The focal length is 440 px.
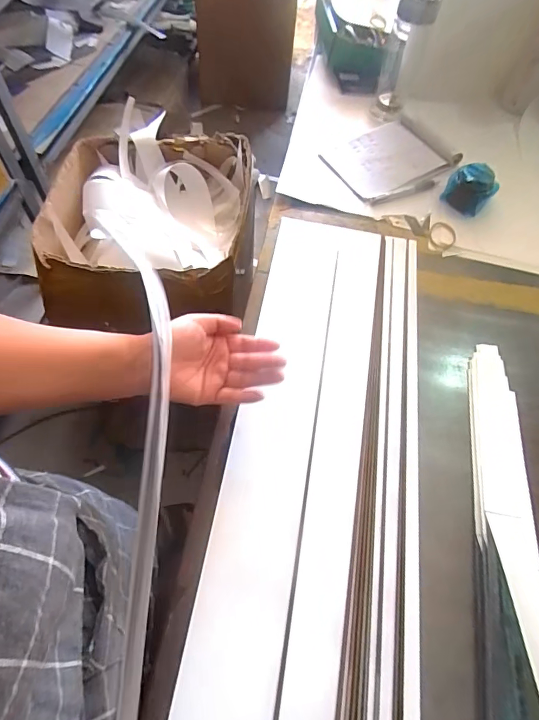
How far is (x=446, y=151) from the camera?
75.5 centimetres

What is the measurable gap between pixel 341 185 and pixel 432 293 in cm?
25.1

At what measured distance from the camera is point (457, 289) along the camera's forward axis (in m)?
0.616

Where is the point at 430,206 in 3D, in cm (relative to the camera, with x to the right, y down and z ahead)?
(25.6, -24.4, 69.4)

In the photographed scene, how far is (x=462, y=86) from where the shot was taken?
0.801 metres

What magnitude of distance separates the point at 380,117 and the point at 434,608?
0.822 m

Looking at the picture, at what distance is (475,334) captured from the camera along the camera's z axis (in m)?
0.573

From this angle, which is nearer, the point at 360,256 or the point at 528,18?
the point at 360,256

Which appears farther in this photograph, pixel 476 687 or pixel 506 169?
pixel 506 169

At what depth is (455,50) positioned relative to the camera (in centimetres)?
74.6

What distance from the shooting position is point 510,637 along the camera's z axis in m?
0.391

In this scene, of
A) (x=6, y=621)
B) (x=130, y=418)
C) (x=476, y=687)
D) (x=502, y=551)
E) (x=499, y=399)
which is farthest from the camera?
(x=130, y=418)

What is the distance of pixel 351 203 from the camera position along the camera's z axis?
705 mm

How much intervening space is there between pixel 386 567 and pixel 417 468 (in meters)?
0.110

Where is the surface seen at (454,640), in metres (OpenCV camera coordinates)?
(0.170, 0.258, 0.401)

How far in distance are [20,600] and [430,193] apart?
744 millimetres

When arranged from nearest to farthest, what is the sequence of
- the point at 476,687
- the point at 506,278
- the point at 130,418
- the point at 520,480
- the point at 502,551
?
the point at 476,687, the point at 502,551, the point at 520,480, the point at 506,278, the point at 130,418

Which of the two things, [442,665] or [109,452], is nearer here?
[442,665]

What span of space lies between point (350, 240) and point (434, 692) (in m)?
0.547

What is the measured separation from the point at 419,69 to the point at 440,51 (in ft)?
0.130

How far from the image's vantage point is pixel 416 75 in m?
0.785

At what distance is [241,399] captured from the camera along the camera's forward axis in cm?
46.0

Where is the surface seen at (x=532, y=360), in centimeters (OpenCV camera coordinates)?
(33.8, 0.0, 55.9)
